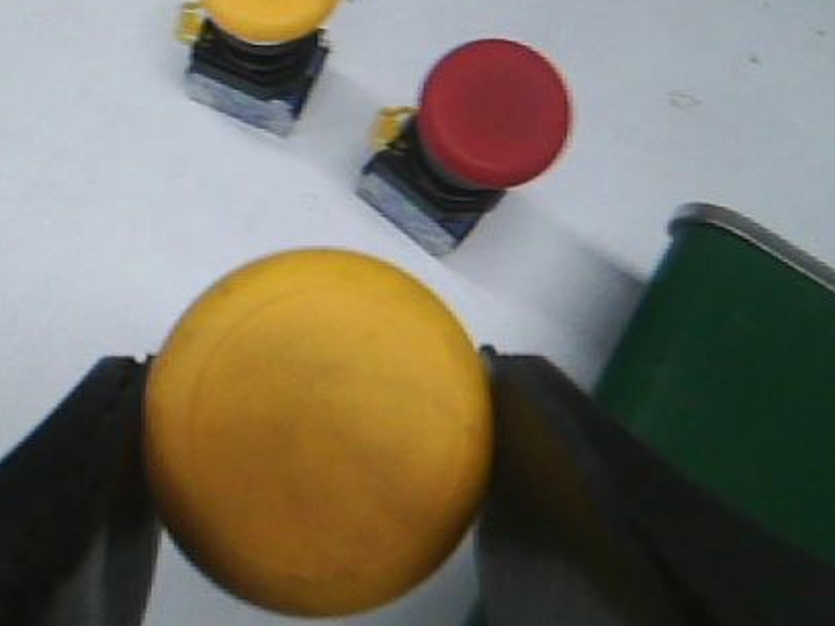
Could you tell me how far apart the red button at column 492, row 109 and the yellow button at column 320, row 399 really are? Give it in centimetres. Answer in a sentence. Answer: As the crow flies, the red button at column 492, row 109 to the yellow button at column 320, row 399 is 15 centimeters.
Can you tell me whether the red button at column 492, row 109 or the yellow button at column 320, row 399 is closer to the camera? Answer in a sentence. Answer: Of the red button at column 492, row 109 and the yellow button at column 320, row 399, nearest the camera position is the yellow button.
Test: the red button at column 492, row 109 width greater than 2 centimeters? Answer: yes
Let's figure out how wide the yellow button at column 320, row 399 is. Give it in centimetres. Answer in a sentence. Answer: Width-wise, the yellow button at column 320, row 399 comes in at 4 centimeters.
